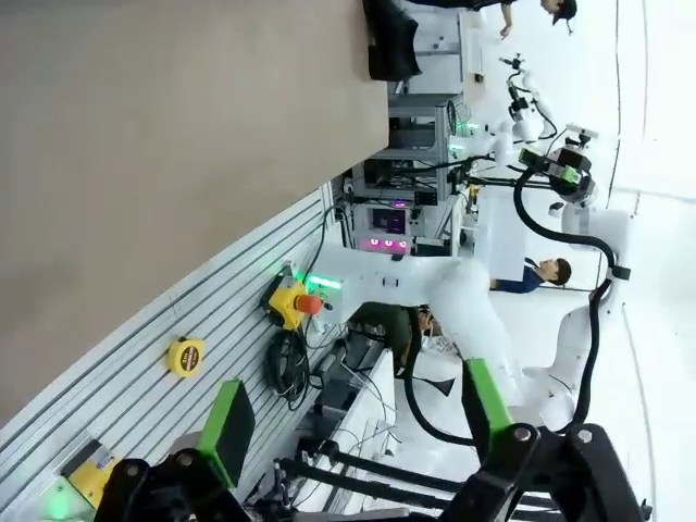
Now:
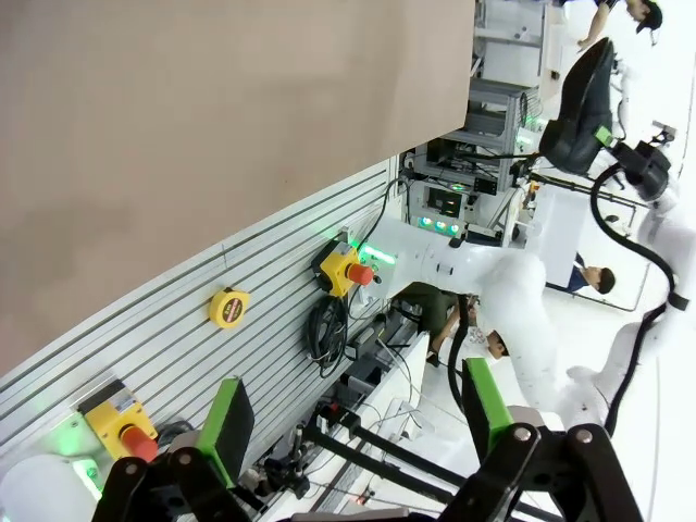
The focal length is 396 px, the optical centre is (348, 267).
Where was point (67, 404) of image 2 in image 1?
[51, 468]
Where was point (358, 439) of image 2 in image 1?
[340, 465]
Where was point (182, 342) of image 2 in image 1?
[148, 395]
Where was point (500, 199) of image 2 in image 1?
[443, 208]
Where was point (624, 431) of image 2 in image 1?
[608, 407]
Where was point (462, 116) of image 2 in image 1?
[385, 138]
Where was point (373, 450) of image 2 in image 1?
[358, 472]
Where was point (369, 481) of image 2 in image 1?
[362, 502]
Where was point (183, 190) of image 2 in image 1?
[122, 250]
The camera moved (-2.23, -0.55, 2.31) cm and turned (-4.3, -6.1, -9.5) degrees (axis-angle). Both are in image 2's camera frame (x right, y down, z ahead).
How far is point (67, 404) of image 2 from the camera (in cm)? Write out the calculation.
In image 1: (51, 468)
Lens distortion: too large to triangulate
Estimated depth: about 37.8 cm
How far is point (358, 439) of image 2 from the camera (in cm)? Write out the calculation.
In image 1: (340, 465)
Lens distortion: too large to triangulate
Estimated depth: about 92.8 cm
